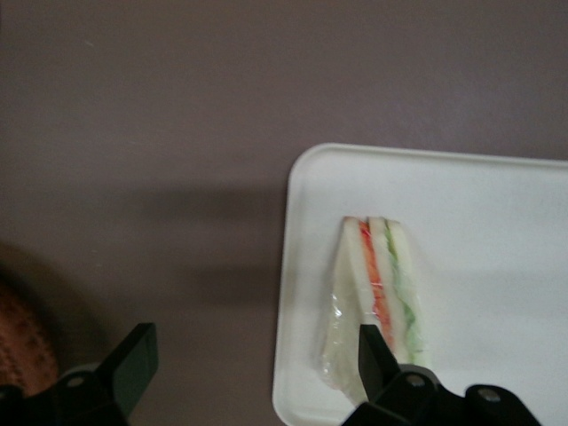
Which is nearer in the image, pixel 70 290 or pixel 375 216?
pixel 375 216

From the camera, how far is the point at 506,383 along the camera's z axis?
306 mm

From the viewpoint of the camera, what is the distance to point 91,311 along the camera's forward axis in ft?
1.094

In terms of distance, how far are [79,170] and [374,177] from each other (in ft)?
0.861

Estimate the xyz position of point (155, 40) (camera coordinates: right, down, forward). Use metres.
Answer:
(-0.109, -0.148, 0.286)

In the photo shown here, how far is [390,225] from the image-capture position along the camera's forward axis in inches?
11.42

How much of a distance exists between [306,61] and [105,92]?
0.577ft

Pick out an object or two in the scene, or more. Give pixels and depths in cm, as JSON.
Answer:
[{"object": "sandwich", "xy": [379, 282], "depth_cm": 26.5}, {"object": "cream tray", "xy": [497, 205], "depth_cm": 28.0}, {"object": "reddish-brown basket", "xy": [18, 351], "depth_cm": 28.2}]

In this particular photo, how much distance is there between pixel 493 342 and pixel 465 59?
239 millimetres

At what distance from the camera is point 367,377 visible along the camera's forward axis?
0.131 metres

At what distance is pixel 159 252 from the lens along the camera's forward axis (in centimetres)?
31.8

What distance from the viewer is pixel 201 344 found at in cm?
33.0

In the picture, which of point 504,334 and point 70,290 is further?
point 70,290

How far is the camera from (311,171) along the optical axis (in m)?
0.288

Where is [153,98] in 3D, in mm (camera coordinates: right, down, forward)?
(-114, -103, 294)

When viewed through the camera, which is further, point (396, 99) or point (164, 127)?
point (164, 127)

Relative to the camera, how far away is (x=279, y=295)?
0.314 metres

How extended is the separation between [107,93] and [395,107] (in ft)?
0.803
